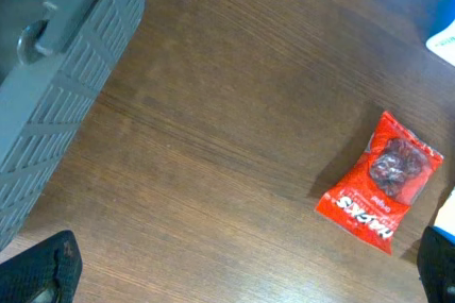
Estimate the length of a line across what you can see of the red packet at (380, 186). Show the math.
Physical size: about 15.6 cm
Edge pixels: (352, 232), (413, 135)
Size in pixels = sqrt((413 - 352)^2 + (232 - 135)^2) = 115 px
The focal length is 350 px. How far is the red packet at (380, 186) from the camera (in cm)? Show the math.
Depth = focal length * physical size / size in pixels = 350 * 15.6 / 115 = 47.5 cm
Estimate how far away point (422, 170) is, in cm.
46.6
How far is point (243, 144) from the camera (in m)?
0.450
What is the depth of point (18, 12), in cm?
37.3
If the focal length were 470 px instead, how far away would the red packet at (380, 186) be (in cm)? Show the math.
Depth = focal length * physical size / size in pixels = 470 * 15.6 / 115 = 63.8 cm
